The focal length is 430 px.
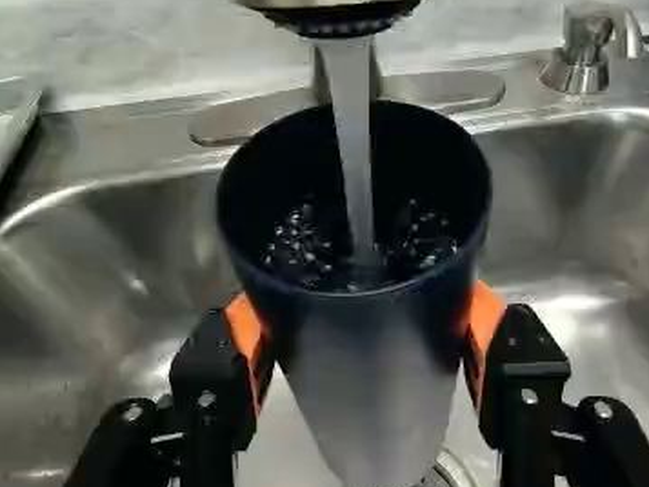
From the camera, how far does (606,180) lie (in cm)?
33.8

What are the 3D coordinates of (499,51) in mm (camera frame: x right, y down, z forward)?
(171, -188, 398)

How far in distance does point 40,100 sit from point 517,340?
44.5 cm

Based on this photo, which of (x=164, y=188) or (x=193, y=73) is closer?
(x=164, y=188)

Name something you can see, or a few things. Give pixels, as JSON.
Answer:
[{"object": "cup", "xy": [375, 384]}]

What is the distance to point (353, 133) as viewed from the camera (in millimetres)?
114

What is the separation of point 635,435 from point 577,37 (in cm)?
31.3

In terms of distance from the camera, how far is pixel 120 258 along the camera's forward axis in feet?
1.186

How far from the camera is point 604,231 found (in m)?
0.370

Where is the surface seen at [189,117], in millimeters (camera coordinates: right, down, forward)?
(-112, -107, 370)

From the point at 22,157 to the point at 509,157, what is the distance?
394 millimetres

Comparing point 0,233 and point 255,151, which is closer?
point 255,151

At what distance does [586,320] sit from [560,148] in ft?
0.590

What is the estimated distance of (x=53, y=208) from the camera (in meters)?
0.326

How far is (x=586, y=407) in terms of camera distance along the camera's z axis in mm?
116

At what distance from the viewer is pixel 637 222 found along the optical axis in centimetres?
34.9

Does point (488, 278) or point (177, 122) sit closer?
point (177, 122)

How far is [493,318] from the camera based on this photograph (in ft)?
0.483
